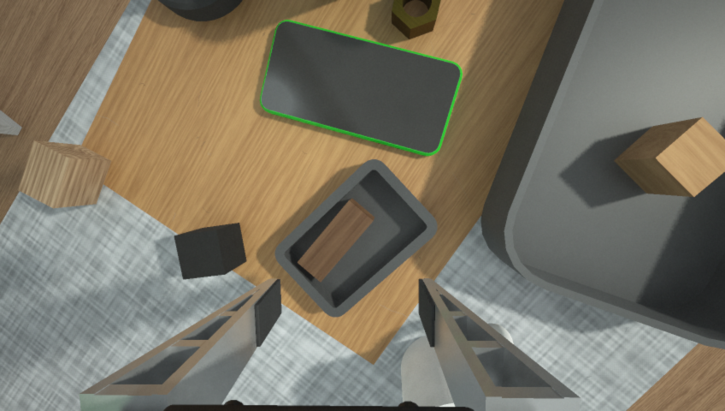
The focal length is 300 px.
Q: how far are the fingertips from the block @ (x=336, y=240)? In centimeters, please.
Close to 8.8 cm.
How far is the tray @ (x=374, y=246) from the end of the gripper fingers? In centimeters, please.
roughly 10.5 cm
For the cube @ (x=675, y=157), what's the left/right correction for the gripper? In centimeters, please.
Just about 19.9 cm to the right.
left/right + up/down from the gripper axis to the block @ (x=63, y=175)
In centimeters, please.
Needs 22.4 cm to the left and 5.6 cm up to point at the block @ (x=63, y=175).
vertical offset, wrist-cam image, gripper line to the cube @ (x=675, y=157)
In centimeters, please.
Just 6.7 cm up.
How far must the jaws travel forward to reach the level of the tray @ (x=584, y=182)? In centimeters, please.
About 9.4 cm, forward only.
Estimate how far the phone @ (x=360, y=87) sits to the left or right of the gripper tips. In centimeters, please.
It comes to 0.2 cm to the right.
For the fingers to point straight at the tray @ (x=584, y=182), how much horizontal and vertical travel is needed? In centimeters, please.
17.1 cm to the right and 5.0 cm up, roughly.
